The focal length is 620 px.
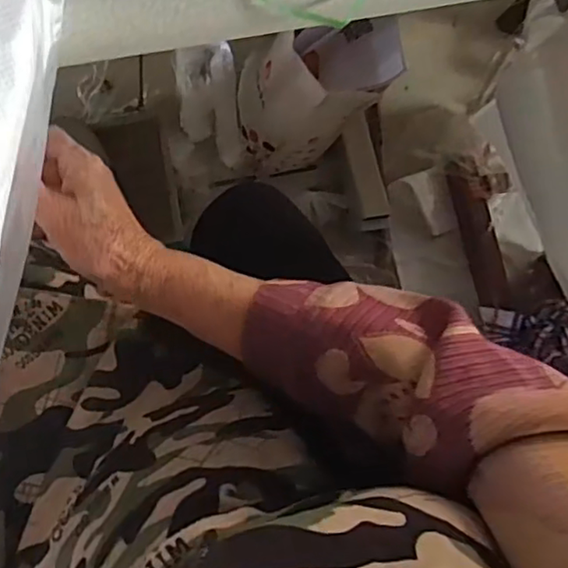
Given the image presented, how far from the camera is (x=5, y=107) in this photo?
10.74 inches

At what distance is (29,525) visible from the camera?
0.428m

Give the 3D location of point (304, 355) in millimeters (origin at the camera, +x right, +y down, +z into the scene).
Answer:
(7, 40, 383)

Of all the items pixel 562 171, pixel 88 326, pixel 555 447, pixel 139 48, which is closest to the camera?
pixel 555 447

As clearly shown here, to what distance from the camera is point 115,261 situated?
14.51 inches

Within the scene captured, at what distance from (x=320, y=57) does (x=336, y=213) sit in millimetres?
268

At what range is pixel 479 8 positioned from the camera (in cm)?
121.0

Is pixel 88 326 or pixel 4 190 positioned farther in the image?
pixel 88 326

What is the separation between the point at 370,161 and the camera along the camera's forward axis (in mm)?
1064

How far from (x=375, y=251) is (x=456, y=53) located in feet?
1.388

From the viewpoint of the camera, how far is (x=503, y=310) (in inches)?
43.08

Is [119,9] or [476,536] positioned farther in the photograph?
[119,9]

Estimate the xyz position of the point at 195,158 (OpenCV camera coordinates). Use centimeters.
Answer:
(-16.3, -22.4, 107.5)

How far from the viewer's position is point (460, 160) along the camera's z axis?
46.01 inches

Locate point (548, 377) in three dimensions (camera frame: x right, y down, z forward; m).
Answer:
(0.132, 0.046, 0.369)

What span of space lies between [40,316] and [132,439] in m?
0.161

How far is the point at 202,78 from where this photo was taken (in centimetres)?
107.3

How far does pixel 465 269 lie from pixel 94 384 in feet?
2.610

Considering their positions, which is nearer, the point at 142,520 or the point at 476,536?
the point at 476,536

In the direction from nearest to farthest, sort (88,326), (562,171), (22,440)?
(22,440) → (88,326) → (562,171)

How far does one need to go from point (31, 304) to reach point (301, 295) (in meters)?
0.270

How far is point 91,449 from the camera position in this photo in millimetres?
461

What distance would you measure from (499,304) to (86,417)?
0.799 meters
